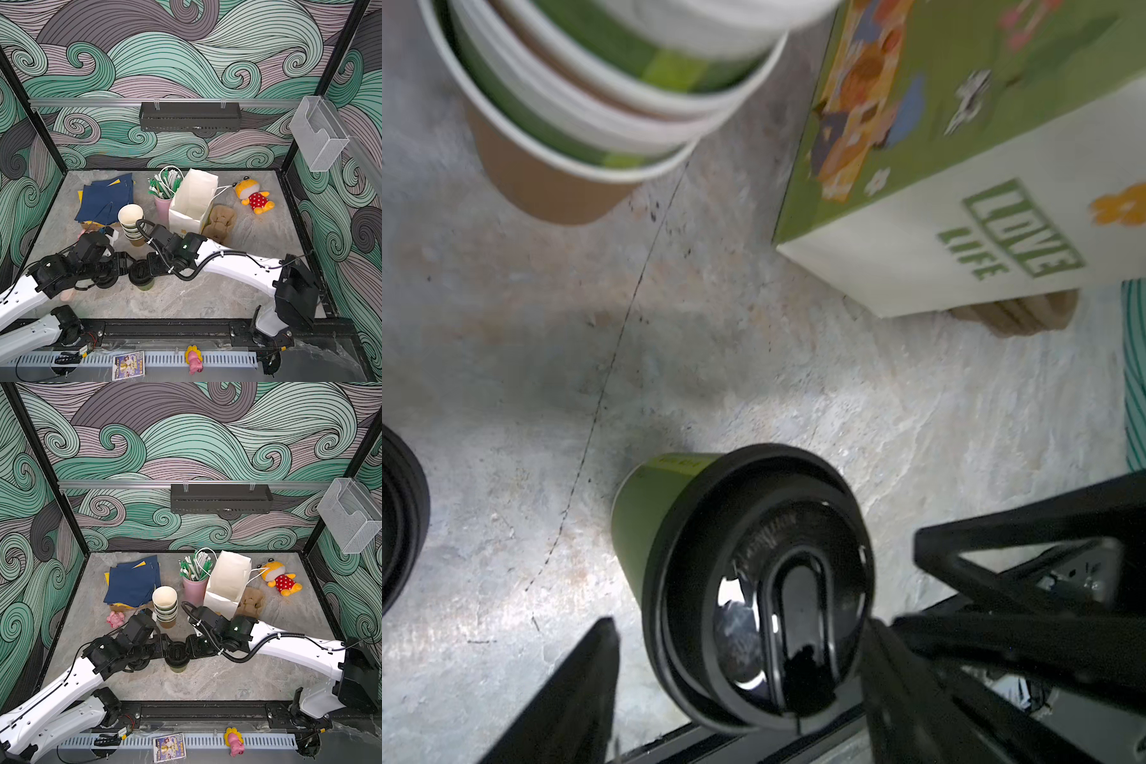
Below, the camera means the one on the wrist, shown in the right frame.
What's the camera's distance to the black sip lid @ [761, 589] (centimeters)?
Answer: 12.9
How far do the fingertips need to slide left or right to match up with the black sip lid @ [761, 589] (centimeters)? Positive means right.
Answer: 0.8
